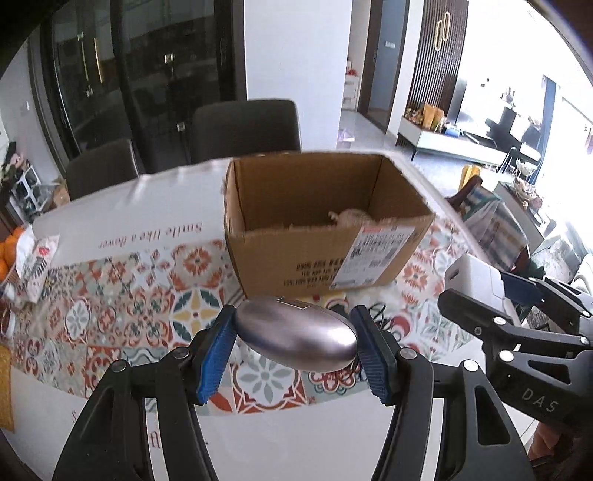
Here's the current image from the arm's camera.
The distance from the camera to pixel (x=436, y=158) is eighty-nine inches.
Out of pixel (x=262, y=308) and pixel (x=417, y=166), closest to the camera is pixel (x=262, y=308).
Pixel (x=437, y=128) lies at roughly seventy-one inches from the camera.
